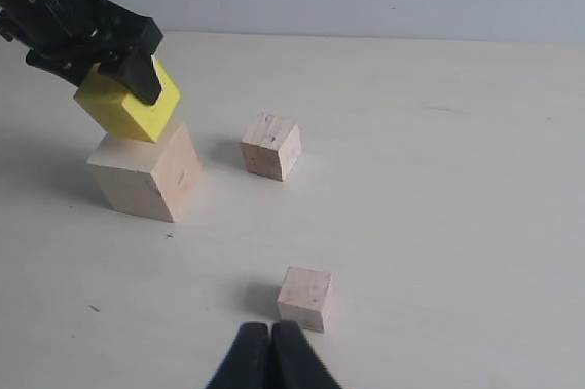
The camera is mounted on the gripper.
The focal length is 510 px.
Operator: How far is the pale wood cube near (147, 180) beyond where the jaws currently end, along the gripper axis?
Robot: ~39.1 centimeters.
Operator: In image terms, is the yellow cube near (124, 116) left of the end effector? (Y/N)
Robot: Y.
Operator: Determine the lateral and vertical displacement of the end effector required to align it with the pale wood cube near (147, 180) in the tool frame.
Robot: 11.4 centimeters left, 6.7 centimeters down.
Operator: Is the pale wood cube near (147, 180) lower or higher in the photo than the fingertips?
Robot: Higher.
